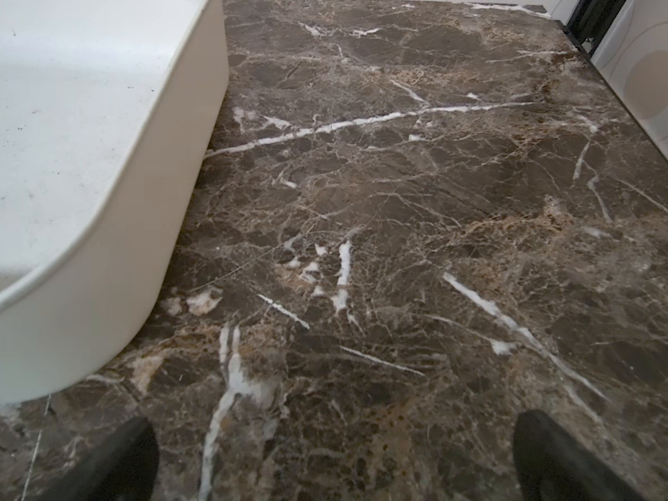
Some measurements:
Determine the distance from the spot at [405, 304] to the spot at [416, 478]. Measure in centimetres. 6.9 centimetres
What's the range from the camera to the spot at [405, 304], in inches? 7.4 inches
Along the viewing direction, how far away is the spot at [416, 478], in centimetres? 15.0 centimetres
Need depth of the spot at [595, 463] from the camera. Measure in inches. 3.0 inches
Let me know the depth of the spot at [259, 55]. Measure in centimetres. 29.5 centimetres
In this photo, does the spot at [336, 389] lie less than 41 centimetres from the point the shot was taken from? Yes
